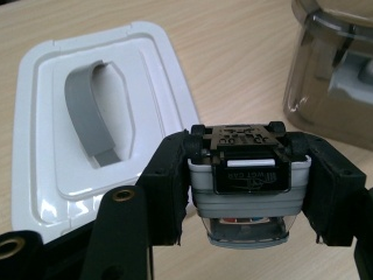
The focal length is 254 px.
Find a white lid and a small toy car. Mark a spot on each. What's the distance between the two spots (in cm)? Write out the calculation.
White lid: pixel (84, 117), depth ≈ 21.0 cm
Small toy car: pixel (242, 175), depth ≈ 8.0 cm
Difference across the image ≈ 12.5 cm
Depth difference = 21.0 − 8.0 = 13.0 cm
Distance = √(difference across the image² + depth difference²) = √(12.5² + 13.0²) = 18.0 cm
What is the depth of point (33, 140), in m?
0.239
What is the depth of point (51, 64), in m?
0.286
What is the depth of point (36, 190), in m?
0.218
